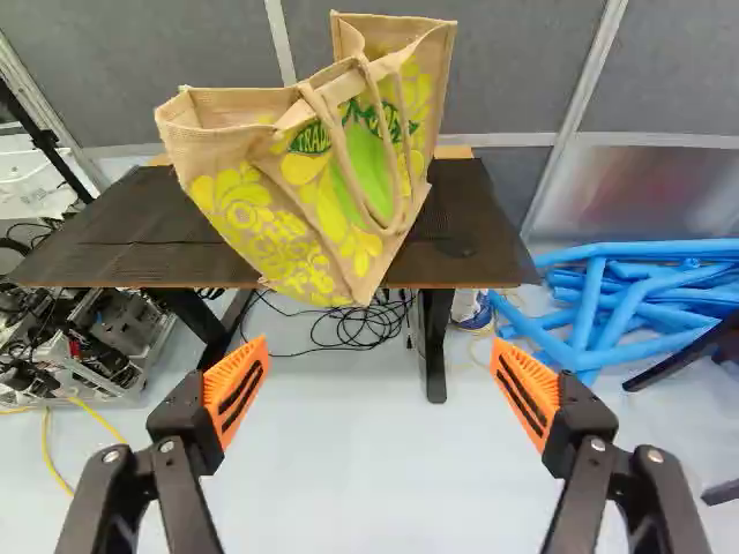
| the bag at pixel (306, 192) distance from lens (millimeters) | 378 |
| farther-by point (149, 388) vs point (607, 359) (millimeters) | 182 |
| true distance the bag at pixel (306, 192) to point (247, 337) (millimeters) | 1026 |
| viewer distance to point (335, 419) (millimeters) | 960 |
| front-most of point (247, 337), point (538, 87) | point (538, 87) |
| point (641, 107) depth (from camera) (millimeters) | 820 |
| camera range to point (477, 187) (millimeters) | 709 |
